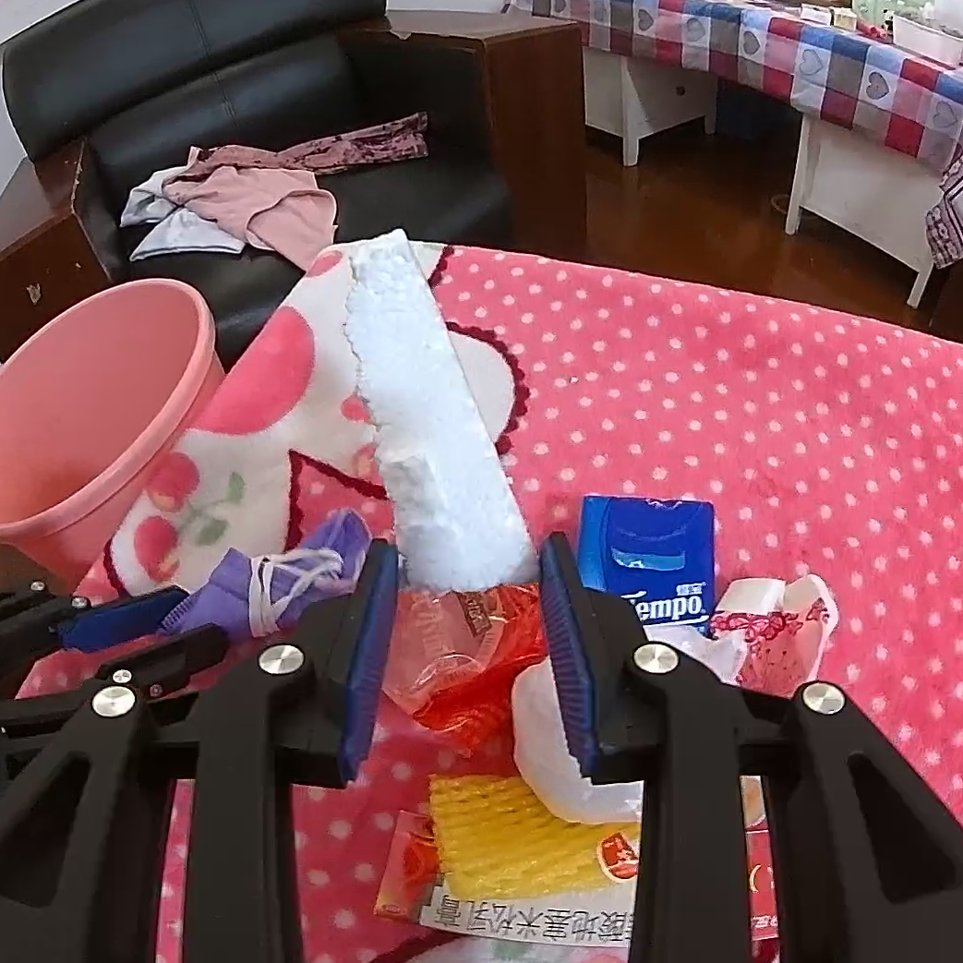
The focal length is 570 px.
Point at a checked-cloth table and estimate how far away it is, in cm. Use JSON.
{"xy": [788, 47], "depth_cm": 85.6}
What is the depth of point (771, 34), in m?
0.869
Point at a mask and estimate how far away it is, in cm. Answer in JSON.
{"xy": [290, 583], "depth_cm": 20.7}
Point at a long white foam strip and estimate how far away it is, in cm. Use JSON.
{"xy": [428, 426], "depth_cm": 13.5}
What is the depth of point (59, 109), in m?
0.746
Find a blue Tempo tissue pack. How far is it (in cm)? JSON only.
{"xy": [650, 555], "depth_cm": 19.5}
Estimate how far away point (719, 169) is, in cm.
144.7
